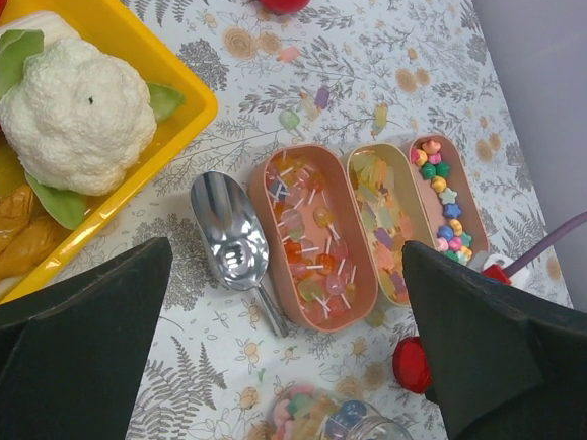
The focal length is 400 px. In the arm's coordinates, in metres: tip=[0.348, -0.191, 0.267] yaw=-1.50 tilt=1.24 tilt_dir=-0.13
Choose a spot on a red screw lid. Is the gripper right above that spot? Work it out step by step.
Red screw lid: at (409, 363)
Where the gripper would land: (148, 291)
Gap right in the picture ≈ 0.289 m
Gap up in the picture ≈ -0.067 m
Picture right, in the arm's axes = (cos(yaw), sin(yaw)) = (cos(-1.50), sin(-1.50)) = (0.071, -0.997)
Picture up, in the arm's axes = (-sin(yaw), cos(yaw)) = (0.997, 0.071)
Move = gap right × picture right + gap up × picture up = 0.289 × (0.071, -0.997) + (-0.067) × (0.997, 0.071) = (-0.046, -0.293) m
Target = tip + move = (0.348, -0.191) + (-0.046, -0.293) = (0.302, -0.484) m
Length of the move = √((-0.046)² + (-0.293)²) = 0.297 m
Lined up (within 0.02 m)? 0.297 ≥ 0.02, so no
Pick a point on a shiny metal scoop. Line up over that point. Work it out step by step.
Shiny metal scoop: at (234, 241)
Where the gripper would land: (148, 291)
Gap right in the picture ≈ 0.059 m
Gap up in the picture ≈ 0.044 m
Picture right, in the arm's axes = (cos(yaw), sin(yaw)) = (cos(-1.50), sin(-1.50)) = (0.071, -0.997)
Picture up, in the arm's axes = (-sin(yaw), cos(yaw)) = (0.997, 0.071)
Move = gap right × picture right + gap up × picture up = 0.059 × (0.071, -0.997) + 0.044 × (0.997, 0.071) = (0.048, -0.056) m
Target = tip + move = (0.348, -0.191) + (0.048, -0.056) = (0.396, -0.247) m
Length of the move = √(0.048² + (-0.056)²) = 0.074 m
Lined up already (within 0.02 m)? 0.074 ≥ 0.02, so no
